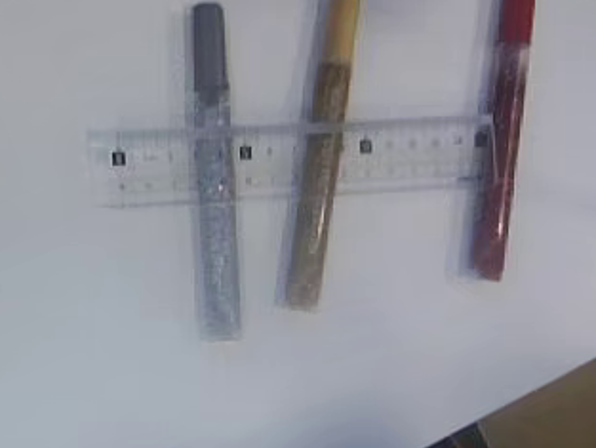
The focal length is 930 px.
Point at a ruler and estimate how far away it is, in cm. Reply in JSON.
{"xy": [404, 153], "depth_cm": 39.2}
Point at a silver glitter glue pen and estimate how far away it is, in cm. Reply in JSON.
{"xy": [219, 285], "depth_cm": 36.8}
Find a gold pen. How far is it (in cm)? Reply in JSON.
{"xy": [334, 77], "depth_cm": 37.3}
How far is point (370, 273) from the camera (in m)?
0.390
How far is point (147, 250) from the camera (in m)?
0.371
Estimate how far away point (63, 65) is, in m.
0.363
